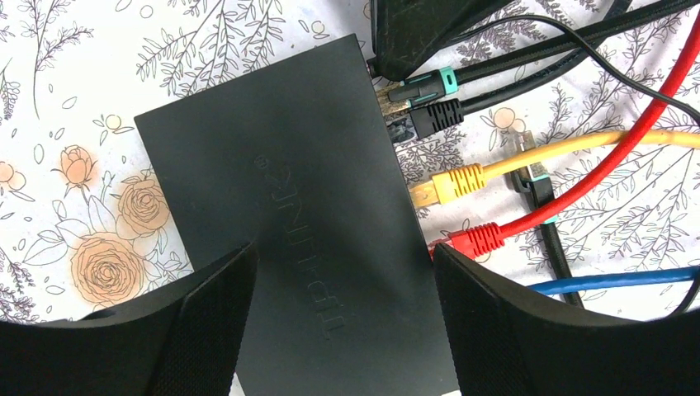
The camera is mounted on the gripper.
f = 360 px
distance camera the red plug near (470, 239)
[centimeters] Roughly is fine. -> About 16 cm
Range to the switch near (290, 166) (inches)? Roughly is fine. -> About 6 in
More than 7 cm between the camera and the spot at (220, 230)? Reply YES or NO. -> YES
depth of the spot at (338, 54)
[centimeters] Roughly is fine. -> About 14 cm
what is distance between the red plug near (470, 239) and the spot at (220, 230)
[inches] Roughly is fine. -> About 4 in
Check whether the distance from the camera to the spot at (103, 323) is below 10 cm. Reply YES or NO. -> YES
